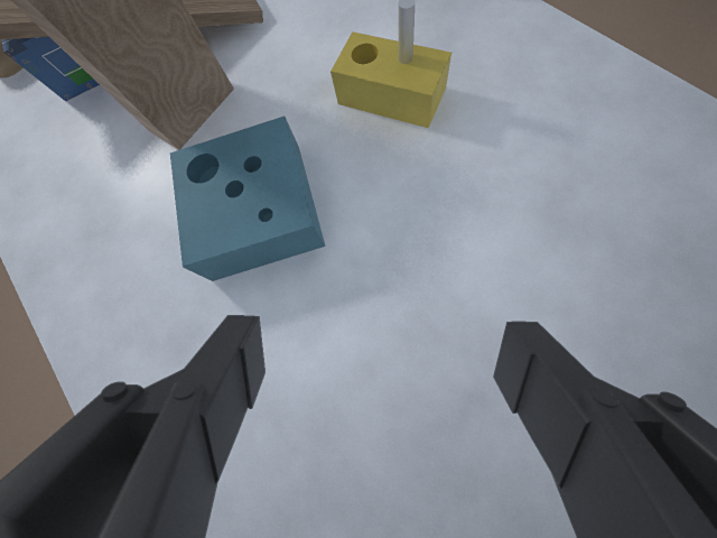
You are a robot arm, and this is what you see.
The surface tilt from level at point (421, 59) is 0°.
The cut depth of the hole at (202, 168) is 1.6 cm.
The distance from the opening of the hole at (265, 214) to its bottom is 0.8 cm.
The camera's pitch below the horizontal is 72°.
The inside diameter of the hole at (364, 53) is 2.1 cm.
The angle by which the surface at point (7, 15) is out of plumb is 70°.
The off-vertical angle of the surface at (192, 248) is 90°.
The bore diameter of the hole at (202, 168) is 2.5 cm.
